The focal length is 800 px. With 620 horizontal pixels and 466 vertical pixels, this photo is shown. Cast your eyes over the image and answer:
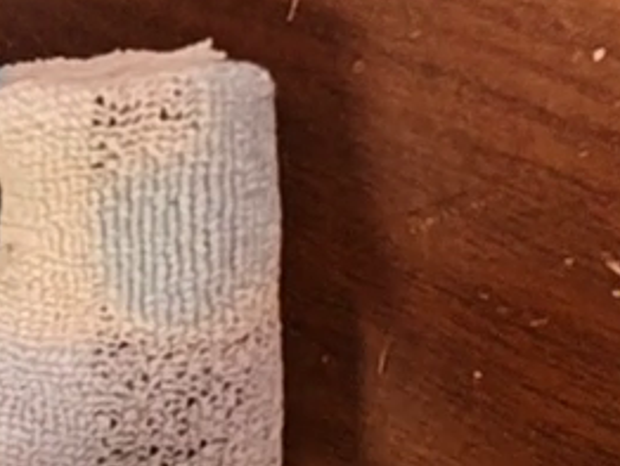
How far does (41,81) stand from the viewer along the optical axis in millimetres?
98

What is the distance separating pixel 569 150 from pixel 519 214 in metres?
0.012

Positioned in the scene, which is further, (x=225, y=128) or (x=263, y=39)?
(x=263, y=39)

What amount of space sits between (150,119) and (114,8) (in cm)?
4.2

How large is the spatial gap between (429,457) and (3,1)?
0.107 metres

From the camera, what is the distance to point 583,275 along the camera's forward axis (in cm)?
11.3

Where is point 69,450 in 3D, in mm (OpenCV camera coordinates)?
(-30, 28, 96)

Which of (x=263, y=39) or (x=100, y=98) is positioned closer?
(x=100, y=98)

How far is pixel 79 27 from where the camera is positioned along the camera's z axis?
0.423ft

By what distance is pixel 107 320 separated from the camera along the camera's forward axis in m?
0.096

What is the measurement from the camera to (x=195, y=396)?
0.325 feet

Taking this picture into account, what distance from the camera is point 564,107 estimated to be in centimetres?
11.1

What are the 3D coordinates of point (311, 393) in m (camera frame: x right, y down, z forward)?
(0.001, 0.026, 0.127)

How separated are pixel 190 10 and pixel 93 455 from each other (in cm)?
7.0

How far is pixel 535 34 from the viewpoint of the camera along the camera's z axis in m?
0.110

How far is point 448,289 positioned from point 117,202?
0.169 ft

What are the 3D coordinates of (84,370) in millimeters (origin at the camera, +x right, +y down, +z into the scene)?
(-28, 17, 96)

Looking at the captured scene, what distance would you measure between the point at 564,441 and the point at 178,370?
60 millimetres

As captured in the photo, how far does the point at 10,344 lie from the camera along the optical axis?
0.098 m

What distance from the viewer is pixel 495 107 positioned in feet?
0.371
